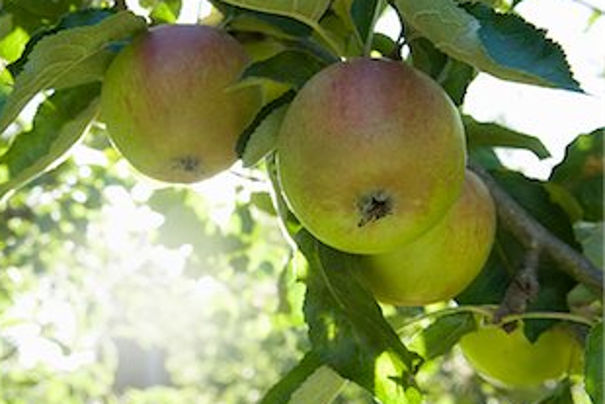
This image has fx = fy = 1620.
[request] depth of the ripe apple at pixel (371, 155)
Give it in meters. Digits only.
[reply] 0.602
[request] Based on this photo, what's the distance between the spot at (543, 73) and the apple leaf at pixel (356, 330), in meters? Digits only.
[reply] 0.130
[request] Estimate depth: the apple leaf at pixel (356, 330). Give it in meters. Digits only.
[reply] 0.631
